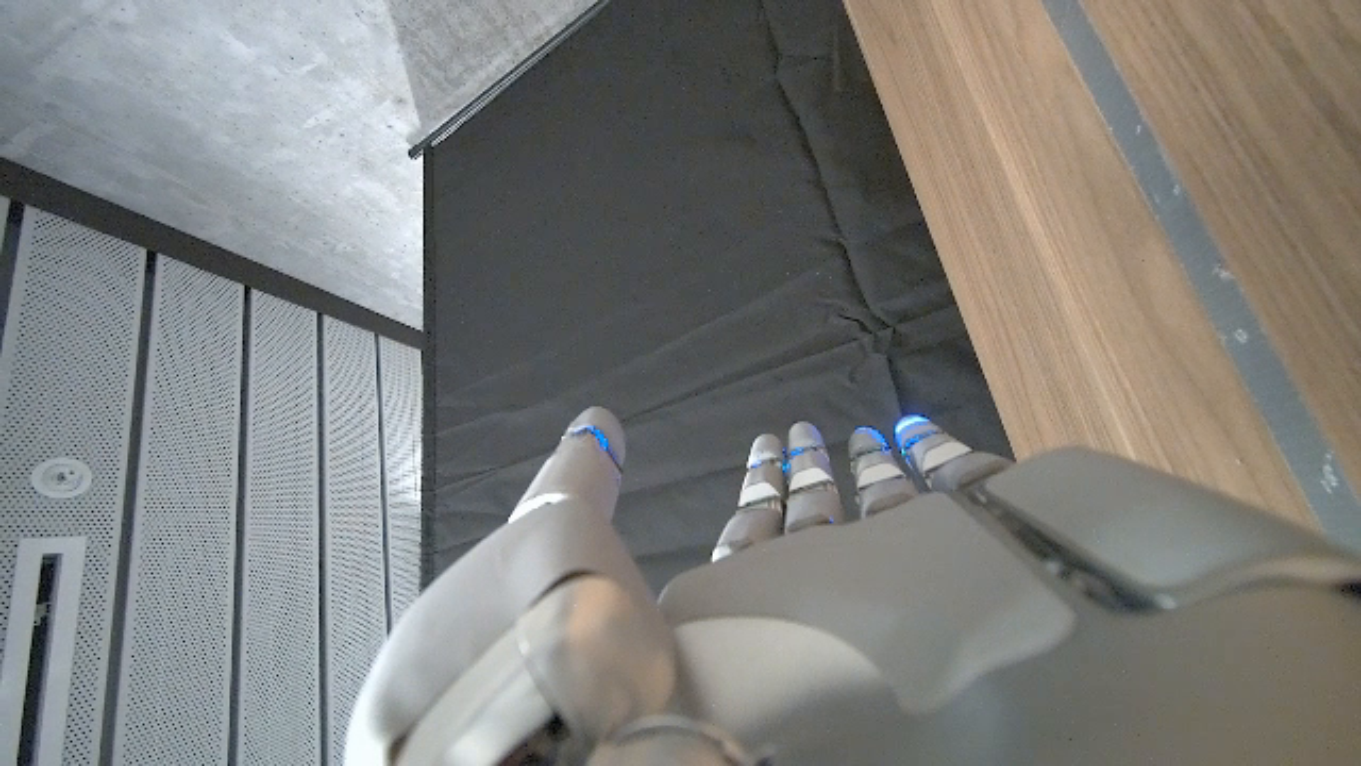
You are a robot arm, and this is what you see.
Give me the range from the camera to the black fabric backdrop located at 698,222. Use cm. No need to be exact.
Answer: About 70 cm.
